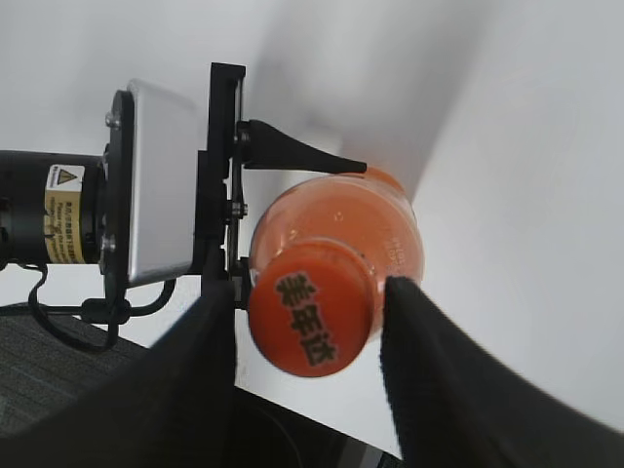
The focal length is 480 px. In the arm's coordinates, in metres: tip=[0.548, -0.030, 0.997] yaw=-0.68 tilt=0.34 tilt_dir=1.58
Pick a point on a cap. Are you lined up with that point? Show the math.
Cap: pixel (310, 320)
Going straight down, the gripper lands at: (309, 316)
Error right in the picture ≈ 0.003 m
Error up in the picture ≈ 0.005 m
Picture right, in the arm's axes = (cos(yaw), sin(yaw)) = (cos(-0.68), sin(-0.68)) = (0.778, -0.629)
Picture up, in the arm's axes = (-sin(yaw), cos(yaw)) = (0.629, 0.778)
Move = error right · picture right + error up · picture up = 0.003 · (0.778, -0.629) + 0.005 · (0.629, 0.778) = (0.005, 0.002) m
Goal = tip + move = (0.548, -0.030) + (0.005, 0.002) = (0.553, -0.028) m
Distance to move = √(0.005² + 0.002²) = 0.005 m
Lined up (within 0.02 m)? 0.005 < 0.02, so yes
